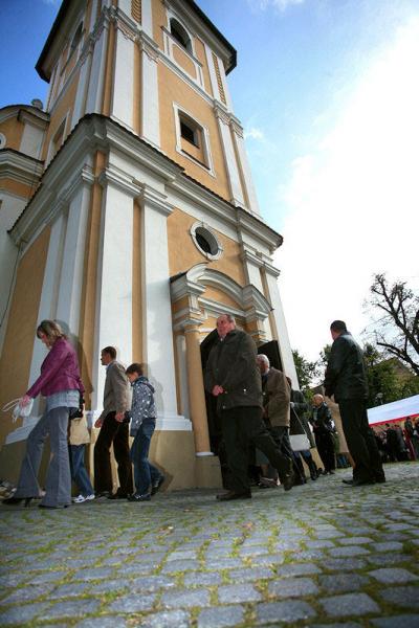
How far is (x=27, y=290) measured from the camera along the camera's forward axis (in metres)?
8.61

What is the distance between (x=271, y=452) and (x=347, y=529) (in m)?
1.81

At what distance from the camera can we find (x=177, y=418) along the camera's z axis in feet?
19.5

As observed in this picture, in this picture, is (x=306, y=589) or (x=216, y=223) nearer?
(x=306, y=589)

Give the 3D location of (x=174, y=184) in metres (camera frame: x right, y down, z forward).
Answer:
(-0.87, -3.23, 8.83)

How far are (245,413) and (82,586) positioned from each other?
2446 mm

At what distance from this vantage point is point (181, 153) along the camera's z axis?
1023cm

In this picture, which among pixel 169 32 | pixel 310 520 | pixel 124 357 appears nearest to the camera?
pixel 310 520

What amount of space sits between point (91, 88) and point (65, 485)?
32.9ft

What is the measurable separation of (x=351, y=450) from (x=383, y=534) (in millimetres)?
2438

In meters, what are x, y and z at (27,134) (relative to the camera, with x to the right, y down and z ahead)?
(-6.50, -6.43, 12.67)

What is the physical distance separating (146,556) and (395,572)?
101cm

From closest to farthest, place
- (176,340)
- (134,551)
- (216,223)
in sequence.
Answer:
(134,551) < (176,340) < (216,223)

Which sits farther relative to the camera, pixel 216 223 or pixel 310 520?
pixel 216 223

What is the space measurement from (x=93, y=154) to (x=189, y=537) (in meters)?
7.65

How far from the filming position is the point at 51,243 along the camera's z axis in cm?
786

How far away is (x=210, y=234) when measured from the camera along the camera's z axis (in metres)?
9.47

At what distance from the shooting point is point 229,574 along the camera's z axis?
1295mm

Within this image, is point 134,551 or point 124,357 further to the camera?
point 124,357

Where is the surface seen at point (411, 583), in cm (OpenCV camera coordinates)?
(63, 84, 110)

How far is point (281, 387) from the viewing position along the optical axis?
191 inches

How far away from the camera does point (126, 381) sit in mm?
4535

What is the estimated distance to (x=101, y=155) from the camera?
7566mm
